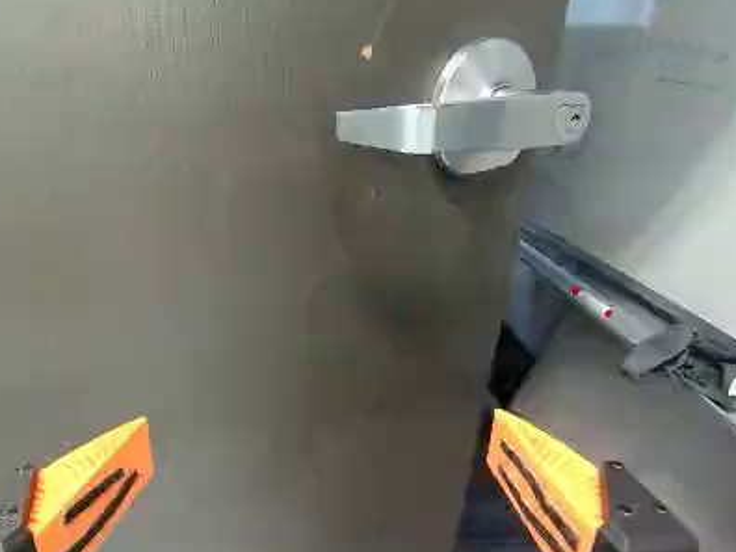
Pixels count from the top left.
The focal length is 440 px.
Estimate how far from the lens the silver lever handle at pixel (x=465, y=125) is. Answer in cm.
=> I'd say 24.2 centimetres.
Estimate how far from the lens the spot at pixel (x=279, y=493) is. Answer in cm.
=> I'd say 34.8 centimetres.
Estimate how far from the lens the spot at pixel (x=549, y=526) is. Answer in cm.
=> I'd say 13.7 centimetres.
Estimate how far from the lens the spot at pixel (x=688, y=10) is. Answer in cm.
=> I'd say 77.6 centimetres.
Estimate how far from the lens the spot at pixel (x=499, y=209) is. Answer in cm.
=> I'd say 37.6 centimetres.
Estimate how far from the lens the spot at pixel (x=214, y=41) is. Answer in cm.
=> I'd say 22.3 centimetres.
